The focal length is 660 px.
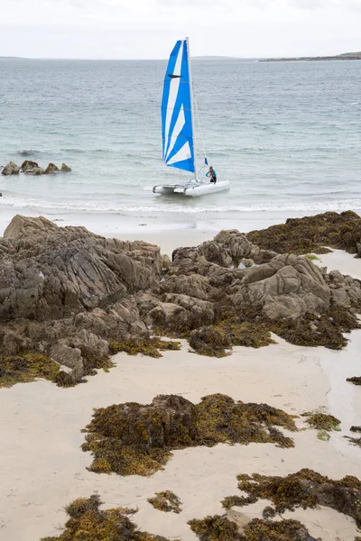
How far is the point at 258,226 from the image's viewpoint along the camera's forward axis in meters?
24.8

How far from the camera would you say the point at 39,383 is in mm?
11227

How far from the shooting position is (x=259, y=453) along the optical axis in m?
9.27

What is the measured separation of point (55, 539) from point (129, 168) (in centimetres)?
3378

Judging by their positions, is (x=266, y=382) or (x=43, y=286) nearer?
(x=266, y=382)

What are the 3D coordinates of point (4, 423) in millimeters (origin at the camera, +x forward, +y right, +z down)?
(9789, -2603, 2269)

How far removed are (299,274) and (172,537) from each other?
8.58 meters

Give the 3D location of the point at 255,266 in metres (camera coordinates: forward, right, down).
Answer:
(15.86, 1.81, -0.10)

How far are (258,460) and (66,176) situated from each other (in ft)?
101

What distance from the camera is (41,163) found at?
42.2m

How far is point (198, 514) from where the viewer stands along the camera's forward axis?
25.7ft

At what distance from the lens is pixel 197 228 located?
2473cm

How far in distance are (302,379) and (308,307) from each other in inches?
125

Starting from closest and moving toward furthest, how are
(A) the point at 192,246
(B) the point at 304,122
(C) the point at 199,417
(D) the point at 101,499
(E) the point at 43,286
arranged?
1. (D) the point at 101,499
2. (C) the point at 199,417
3. (E) the point at 43,286
4. (A) the point at 192,246
5. (B) the point at 304,122

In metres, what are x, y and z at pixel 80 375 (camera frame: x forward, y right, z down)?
(11.45, -1.73, 1.82)

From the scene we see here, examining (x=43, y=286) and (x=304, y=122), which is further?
(x=304, y=122)

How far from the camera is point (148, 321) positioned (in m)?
14.1

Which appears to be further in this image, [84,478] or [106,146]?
[106,146]

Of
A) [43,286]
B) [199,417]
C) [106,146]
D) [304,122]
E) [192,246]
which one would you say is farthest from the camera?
[304,122]

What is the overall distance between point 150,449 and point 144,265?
24.1ft

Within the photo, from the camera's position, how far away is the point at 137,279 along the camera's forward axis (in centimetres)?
1552

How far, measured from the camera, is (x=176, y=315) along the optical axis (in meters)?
14.0

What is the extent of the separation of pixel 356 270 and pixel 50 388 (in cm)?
1028
